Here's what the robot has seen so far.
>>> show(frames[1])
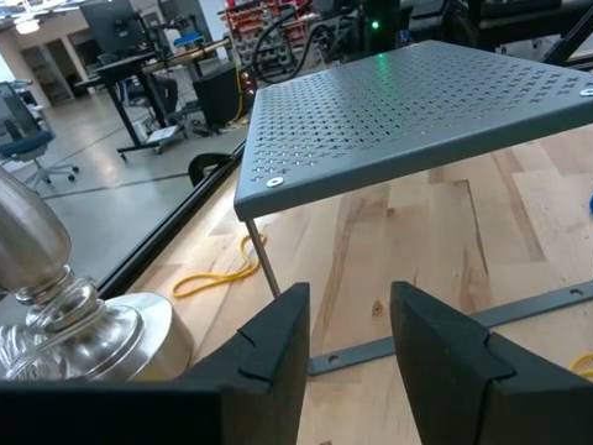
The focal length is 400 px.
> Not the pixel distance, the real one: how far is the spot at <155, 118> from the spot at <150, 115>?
The spot at <155, 118> and the spot at <150, 115> sit about 0.283 meters from each other.
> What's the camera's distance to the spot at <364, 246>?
From the lens, the spot at <364, 246> is about 0.379 meters away.
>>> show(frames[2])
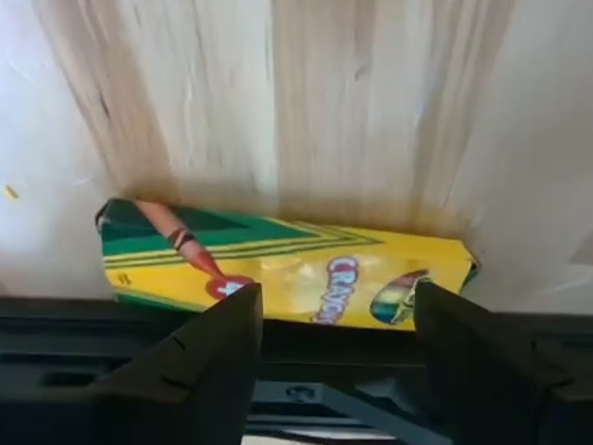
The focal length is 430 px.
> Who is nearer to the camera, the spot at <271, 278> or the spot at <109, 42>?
When the spot at <271, 278> and the spot at <109, 42> are compared by distance to the camera, the closer is the spot at <109, 42>.
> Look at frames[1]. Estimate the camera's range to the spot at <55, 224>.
The range from the camera to the spot at <55, 224> is 0.265 meters.
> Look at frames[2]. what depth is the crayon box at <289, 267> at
The crayon box at <289, 267> appears at a camera distance of 0.113 meters.
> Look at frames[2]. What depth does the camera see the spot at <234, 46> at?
By my estimate, the spot at <234, 46> is 0.081 meters from the camera.
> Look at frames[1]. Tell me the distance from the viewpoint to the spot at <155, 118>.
Relative to the camera, the spot at <155, 118> sits at a depth of 4.802 meters.
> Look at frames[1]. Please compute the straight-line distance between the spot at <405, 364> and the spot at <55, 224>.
The spot at <405, 364> and the spot at <55, 224> sit about 0.252 meters from each other.
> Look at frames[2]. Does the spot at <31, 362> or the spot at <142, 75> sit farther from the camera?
Of the spot at <31, 362> and the spot at <142, 75>, the one with the larger depth is the spot at <31, 362>.
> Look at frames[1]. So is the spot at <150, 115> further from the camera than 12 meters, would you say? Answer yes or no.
No
